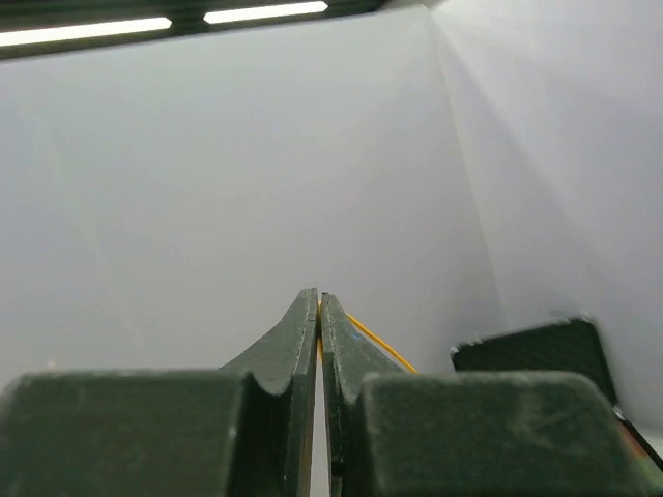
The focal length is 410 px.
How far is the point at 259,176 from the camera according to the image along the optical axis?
71.2cm

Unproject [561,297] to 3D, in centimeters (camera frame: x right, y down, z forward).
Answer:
(53.1, 10.1, 89.6)

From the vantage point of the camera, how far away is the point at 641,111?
656mm

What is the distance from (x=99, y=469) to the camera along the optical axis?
2.9 cm

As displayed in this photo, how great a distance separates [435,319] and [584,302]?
0.311 metres

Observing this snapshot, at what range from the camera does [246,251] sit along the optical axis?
0.698m

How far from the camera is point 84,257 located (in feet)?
1.877

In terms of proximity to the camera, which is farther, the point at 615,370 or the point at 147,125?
the point at 615,370

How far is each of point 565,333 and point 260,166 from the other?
71.4cm

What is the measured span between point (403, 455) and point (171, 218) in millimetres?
655

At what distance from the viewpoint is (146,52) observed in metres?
0.615

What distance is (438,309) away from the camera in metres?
0.945

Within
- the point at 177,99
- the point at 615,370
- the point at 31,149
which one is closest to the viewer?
the point at 31,149

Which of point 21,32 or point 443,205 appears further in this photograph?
point 21,32

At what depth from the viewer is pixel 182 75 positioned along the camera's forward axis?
2.109ft

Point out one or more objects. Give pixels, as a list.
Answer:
- yellow strand (385, 347)

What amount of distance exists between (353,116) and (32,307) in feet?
2.082

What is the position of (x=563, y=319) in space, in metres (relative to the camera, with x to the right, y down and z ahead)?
(0.510, 0.143, 0.858)
